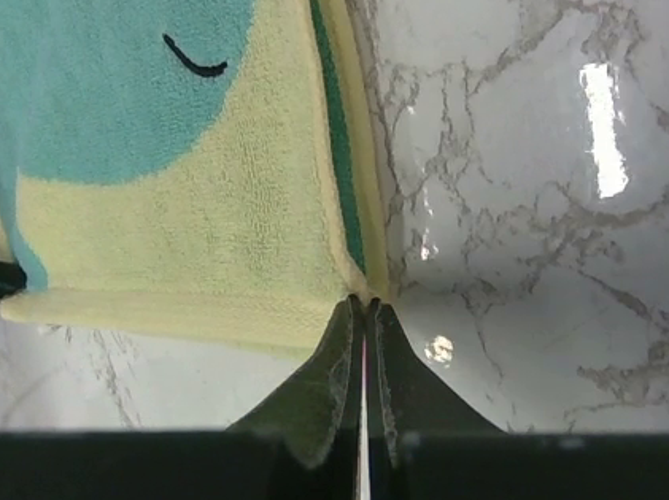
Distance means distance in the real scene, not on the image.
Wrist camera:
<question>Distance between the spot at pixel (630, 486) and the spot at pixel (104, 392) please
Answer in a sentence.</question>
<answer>The 3D distance between the spot at pixel (630, 486) and the spot at pixel (104, 392) comes to 30.2 cm.</answer>
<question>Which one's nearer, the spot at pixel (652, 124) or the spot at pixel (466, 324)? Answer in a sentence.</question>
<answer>Between the spot at pixel (652, 124) and the spot at pixel (466, 324), the one more in the foreground is the spot at pixel (652, 124).</answer>
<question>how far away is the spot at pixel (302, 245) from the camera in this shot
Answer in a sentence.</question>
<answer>The distance between the camera and the spot at pixel (302, 245) comes out to 16.5 cm.</answer>
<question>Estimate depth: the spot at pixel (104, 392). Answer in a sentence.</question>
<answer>Along the camera's viewing axis, the spot at pixel (104, 392) is 30.2 cm out.</answer>
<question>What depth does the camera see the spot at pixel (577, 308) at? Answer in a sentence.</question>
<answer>In camera coordinates, the spot at pixel (577, 308) has a depth of 12.1 cm.</answer>
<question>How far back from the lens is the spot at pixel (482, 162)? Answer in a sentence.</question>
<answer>From the viewpoint of this photo, the spot at pixel (482, 162) is 12.7 cm away.</answer>
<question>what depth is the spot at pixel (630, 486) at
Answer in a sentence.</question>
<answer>The spot at pixel (630, 486) lies at roughly 3.2 cm from the camera.</answer>
